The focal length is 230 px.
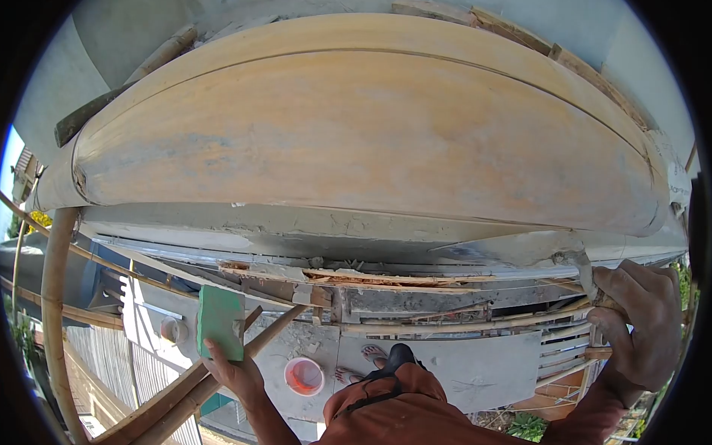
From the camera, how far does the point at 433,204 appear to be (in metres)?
0.177

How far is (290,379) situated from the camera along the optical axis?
3.504ft

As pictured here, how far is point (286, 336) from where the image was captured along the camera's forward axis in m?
1.303

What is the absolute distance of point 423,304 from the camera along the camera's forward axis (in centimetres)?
226.0

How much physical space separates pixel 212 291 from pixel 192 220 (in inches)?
6.68

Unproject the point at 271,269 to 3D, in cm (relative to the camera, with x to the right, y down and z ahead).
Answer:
(-5.3, 2.9, 13.8)

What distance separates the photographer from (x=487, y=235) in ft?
0.501

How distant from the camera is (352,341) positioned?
1296mm

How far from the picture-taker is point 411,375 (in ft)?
1.571

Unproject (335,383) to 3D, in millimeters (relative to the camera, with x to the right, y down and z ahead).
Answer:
(-120, 946, 1126)

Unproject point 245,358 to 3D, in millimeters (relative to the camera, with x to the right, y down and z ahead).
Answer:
(-181, 223, 303)

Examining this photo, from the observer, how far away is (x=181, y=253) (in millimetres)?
255

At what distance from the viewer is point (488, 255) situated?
0.180 metres
